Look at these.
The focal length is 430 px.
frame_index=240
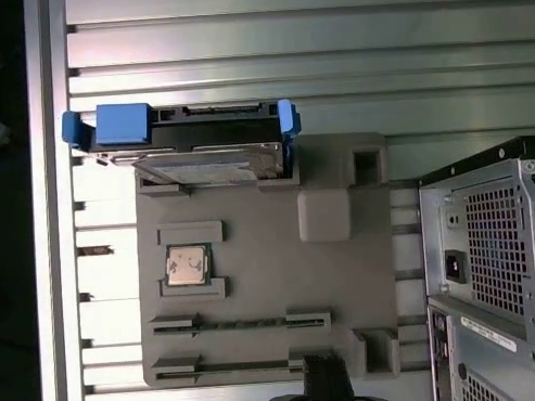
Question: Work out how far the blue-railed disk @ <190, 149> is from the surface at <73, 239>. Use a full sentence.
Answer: The real-world distance between the blue-railed disk @ <190, 149> and the surface at <73, 239> is approximately 213 mm.

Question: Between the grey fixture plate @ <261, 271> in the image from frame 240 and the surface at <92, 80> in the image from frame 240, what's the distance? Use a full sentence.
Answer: Going straight from the grey fixture plate @ <261, 271> in the image from frame 240 to the surface at <92, 80> in the image from frame 240 covers 226 mm.

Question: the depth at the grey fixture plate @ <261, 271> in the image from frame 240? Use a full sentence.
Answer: The grey fixture plate @ <261, 271> in the image from frame 240 appears at a camera distance of 366 mm.

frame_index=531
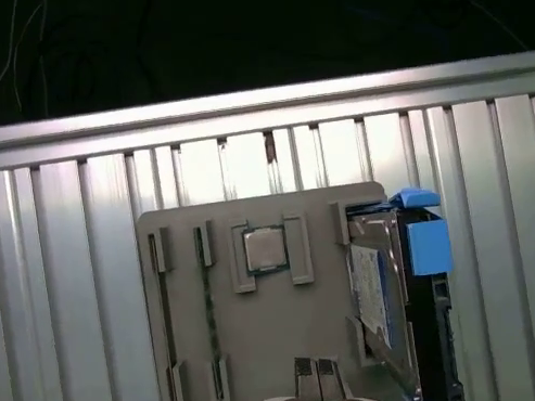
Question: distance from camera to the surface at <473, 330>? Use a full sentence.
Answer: The distance from the camera to the surface at <473, 330> is 359 mm.

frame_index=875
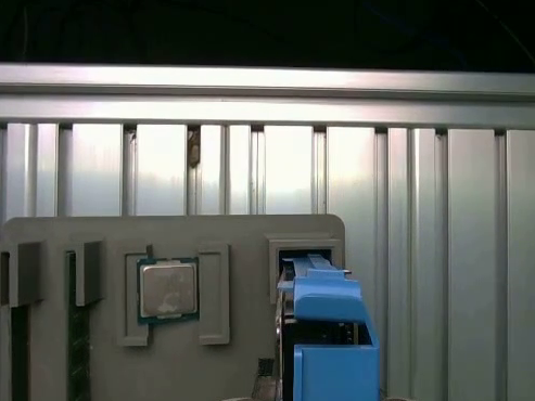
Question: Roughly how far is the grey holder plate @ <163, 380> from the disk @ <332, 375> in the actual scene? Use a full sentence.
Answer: The actual distance between the grey holder plate @ <163, 380> and the disk @ <332, 375> is close to 183 mm.

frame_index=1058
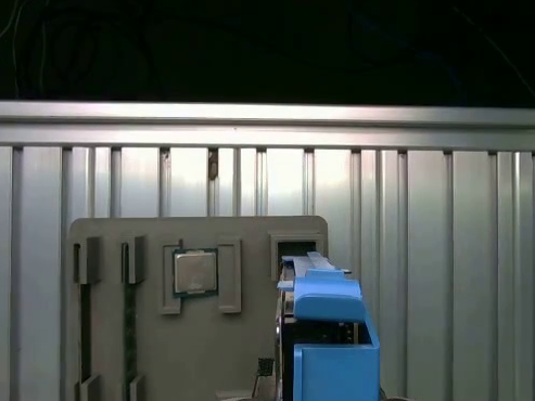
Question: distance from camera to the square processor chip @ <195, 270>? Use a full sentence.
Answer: The range from the camera to the square processor chip @ <195, 270> is 341 mm.

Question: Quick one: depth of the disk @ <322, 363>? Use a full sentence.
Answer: The photo places the disk @ <322, 363> at a depth of 103 mm.

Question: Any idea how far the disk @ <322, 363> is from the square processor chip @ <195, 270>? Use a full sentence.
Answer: The distance from the disk @ <322, 363> to the square processor chip @ <195, 270> is 248 mm.

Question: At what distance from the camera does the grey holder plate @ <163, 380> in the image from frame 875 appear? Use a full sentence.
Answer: The estimated depth of the grey holder plate @ <163, 380> in the image from frame 875 from the camera is 260 mm.

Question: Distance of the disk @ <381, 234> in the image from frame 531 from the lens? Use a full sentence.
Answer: The camera is separated from the disk @ <381, 234> in the image from frame 531 by 235 mm.

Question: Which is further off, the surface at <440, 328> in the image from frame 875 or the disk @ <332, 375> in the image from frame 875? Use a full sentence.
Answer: In terms of distance to the camera, between the surface at <440, 328> in the image from frame 875 and the disk @ <332, 375> in the image from frame 875 the larger belongs to the surface at <440, 328> in the image from frame 875.

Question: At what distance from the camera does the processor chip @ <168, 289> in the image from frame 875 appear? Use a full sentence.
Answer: The camera sees the processor chip @ <168, 289> in the image from frame 875 at a depth of 254 mm.

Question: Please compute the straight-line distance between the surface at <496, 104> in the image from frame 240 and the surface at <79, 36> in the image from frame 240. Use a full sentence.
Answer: The surface at <496, 104> in the image from frame 240 and the surface at <79, 36> in the image from frame 240 sit about 379 mm from each other.

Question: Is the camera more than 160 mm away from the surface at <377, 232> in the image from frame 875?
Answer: yep

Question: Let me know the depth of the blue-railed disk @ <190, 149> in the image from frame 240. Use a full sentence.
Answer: The range from the camera to the blue-railed disk @ <190, 149> in the image from frame 240 is 226 mm.

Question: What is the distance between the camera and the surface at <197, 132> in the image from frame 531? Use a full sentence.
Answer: The surface at <197, 132> in the image from frame 531 sits 374 mm from the camera.

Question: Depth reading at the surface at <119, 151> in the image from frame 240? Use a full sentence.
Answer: Relative to the camera, the surface at <119, 151> in the image from frame 240 sits at a depth of 229 mm.

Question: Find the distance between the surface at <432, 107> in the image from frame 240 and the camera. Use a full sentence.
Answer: Seen from the camera, the surface at <432, 107> in the image from frame 240 lies at a depth of 376 mm.

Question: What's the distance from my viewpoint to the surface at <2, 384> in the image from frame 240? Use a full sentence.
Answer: The estimated depth of the surface at <2, 384> in the image from frame 240 from the camera is 1193 mm.

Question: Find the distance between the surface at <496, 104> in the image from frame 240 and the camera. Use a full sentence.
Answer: The range from the camera to the surface at <496, 104> in the image from frame 240 is 374 mm.

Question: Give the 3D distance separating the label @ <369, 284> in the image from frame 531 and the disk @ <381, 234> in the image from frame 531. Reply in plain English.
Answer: Straight-line distance, the label @ <369, 284> in the image from frame 531 to the disk @ <381, 234> in the image from frame 531: 60 mm.

